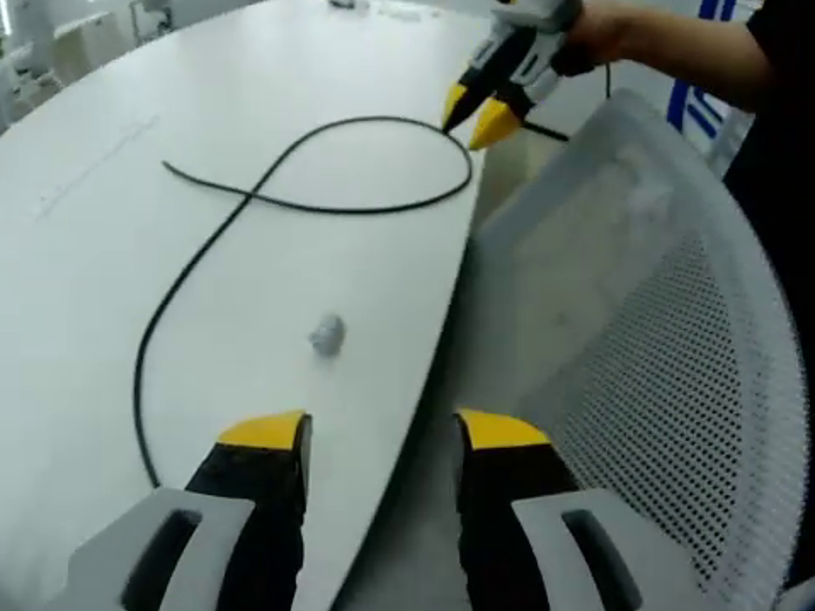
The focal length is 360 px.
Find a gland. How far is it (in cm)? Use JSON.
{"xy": [327, 336], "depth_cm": 30.2}
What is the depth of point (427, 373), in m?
0.294
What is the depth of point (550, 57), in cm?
23.3
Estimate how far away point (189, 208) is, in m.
0.391
